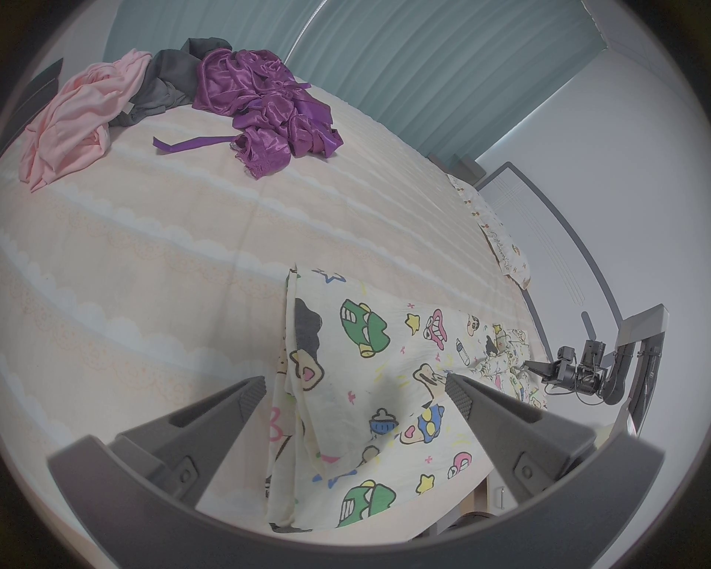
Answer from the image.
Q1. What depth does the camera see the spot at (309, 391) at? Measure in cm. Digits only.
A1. 10.1

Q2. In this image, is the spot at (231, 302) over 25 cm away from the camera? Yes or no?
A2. No.

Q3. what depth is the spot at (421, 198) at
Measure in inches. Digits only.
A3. 18.2

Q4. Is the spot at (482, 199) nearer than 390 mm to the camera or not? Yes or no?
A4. No.

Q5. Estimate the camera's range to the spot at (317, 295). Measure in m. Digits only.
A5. 0.135

